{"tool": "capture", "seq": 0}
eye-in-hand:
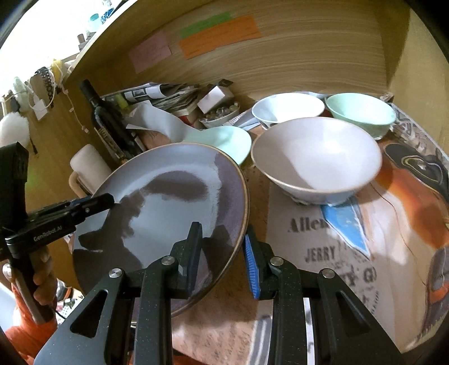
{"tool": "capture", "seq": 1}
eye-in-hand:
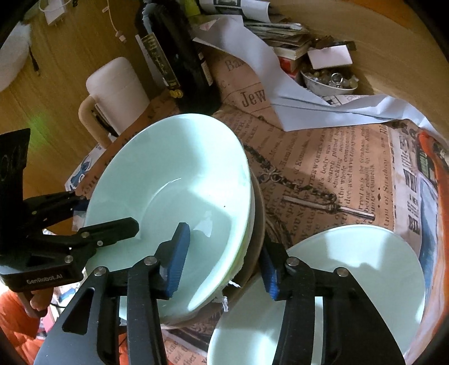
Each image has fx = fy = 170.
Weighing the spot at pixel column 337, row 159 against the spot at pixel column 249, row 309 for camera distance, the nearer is the spot at pixel column 249, row 309.
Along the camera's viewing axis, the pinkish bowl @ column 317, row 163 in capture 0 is 21.3 centimeters out.
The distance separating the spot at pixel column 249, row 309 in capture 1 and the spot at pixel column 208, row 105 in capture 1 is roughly 25.9 centimeters.
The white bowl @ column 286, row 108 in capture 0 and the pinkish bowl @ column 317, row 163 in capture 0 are 18.0 centimeters apart.
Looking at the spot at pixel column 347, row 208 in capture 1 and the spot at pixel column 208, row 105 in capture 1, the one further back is the spot at pixel column 208, row 105 in capture 1.
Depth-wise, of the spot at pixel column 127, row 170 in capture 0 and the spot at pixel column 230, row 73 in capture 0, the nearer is the spot at pixel column 127, row 170 in capture 0.
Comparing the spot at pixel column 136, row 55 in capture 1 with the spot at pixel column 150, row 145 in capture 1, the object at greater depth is the spot at pixel column 136, row 55 in capture 1.
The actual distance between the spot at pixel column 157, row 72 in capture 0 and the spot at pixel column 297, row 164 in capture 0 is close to 45.4 centimeters.
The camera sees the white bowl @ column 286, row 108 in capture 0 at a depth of 33.0 centimeters.
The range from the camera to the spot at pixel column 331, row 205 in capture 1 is 14.0 centimeters.
